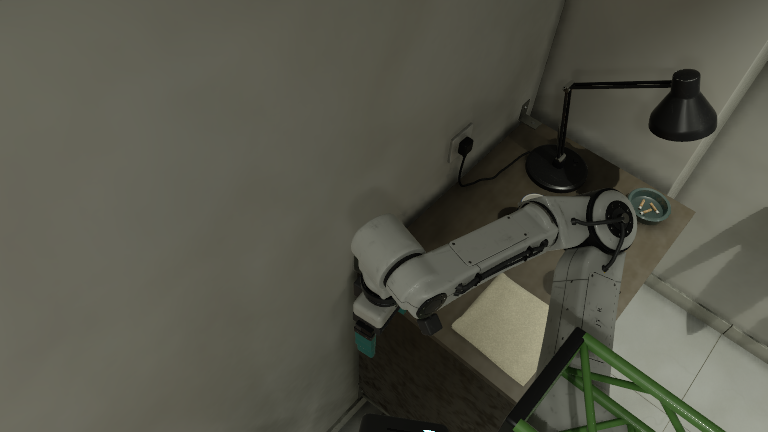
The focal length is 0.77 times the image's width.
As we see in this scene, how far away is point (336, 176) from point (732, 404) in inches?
78.58

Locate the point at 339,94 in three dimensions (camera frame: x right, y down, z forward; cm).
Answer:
(-7.3, -19.9, 97.5)

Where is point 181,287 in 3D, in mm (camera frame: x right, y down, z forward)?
(-320, 113, 942)

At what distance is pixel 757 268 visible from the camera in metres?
2.153

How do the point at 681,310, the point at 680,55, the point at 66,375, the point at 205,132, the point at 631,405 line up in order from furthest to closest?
the point at 681,310, the point at 631,405, the point at 680,55, the point at 66,375, the point at 205,132

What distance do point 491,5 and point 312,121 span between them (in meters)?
0.502

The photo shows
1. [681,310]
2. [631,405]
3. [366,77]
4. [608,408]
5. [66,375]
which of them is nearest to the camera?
[608,408]

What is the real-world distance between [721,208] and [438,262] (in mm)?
1767

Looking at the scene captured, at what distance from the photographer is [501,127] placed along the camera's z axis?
169.1 centimetres

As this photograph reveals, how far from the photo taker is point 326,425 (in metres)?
2.055

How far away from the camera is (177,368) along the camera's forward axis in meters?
1.073

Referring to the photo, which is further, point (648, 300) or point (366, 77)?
point (648, 300)

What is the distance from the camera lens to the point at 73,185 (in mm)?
672

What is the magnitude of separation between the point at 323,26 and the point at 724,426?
7.230 feet

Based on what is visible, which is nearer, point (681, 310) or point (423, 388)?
point (423, 388)

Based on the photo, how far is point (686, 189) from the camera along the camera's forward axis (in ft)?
7.078

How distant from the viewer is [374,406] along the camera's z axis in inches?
87.98

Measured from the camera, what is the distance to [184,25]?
0.664m

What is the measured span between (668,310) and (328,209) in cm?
191.6

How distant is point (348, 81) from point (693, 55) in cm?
87.9

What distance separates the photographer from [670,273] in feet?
8.065

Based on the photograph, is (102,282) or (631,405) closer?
(102,282)

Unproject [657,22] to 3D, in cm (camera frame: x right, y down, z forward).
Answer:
(63.4, -44.9, 138.1)
